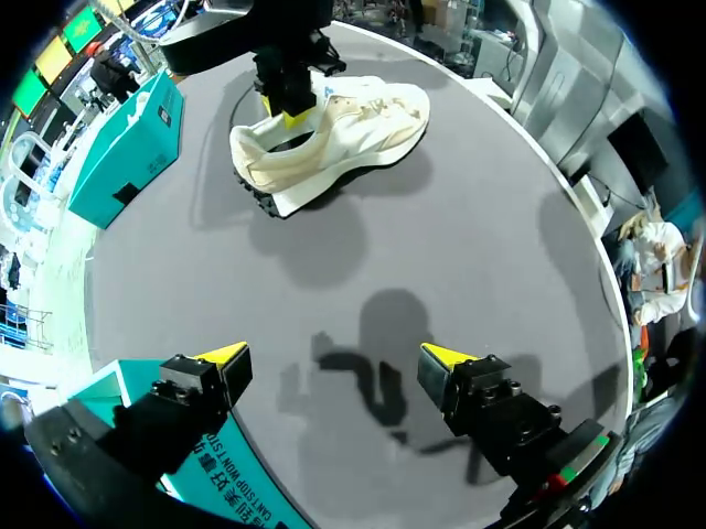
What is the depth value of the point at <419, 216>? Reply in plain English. Looks like 26.9 centimeters.
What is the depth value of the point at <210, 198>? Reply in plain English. Looks like 31.4 centimeters.
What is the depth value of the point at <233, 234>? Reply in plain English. Looks like 29.0 centimeters.
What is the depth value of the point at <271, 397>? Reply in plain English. Looks like 22.6 centimeters.
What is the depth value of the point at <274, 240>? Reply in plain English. Looks like 27.9 centimeters.
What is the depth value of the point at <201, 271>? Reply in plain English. Looks like 28.0 centimeters.
